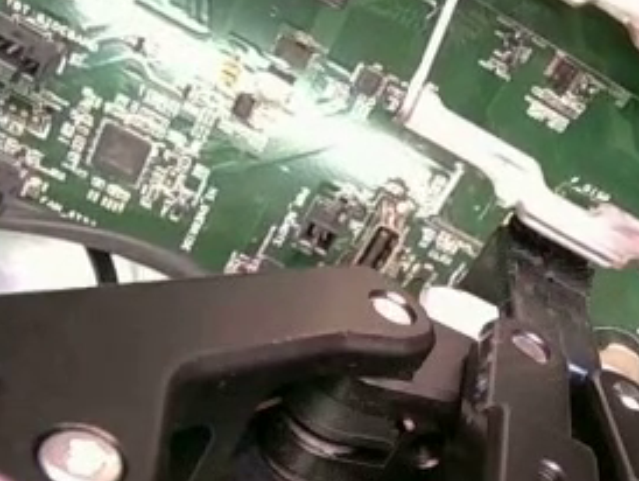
Query: The spot at pixel (1, 470) vs the spot at pixel (304, 351), which is nearer the lens? Answer in a sentence.
Result: It's the spot at pixel (1, 470).
Query: The spot at pixel (143, 307) vs the spot at pixel (248, 1), which is nearer the lens? Answer in a sentence.
Result: It's the spot at pixel (143, 307).
Query: The spot at pixel (10, 71) vs the spot at pixel (176, 381), which is nearer the lens? Answer in a sentence.
Result: It's the spot at pixel (176, 381).
Query: In this picture, how far from the camera is the spot at pixel (619, 309)? In cm, please. Tell me briefly.
Result: Around 21.2 centimetres.
Query: From the spot at pixel (1, 470), how far is the spot at pixel (619, 309)? In cm, please. Answer in a sentence.
Result: I'd say 17.1 centimetres.
Query: What's the as-the-crow-flies distance from the spot at pixel (10, 71) to the spot at pixel (143, 307)? In cm, please. Answer in a sentence.
Result: It's about 12.9 centimetres.
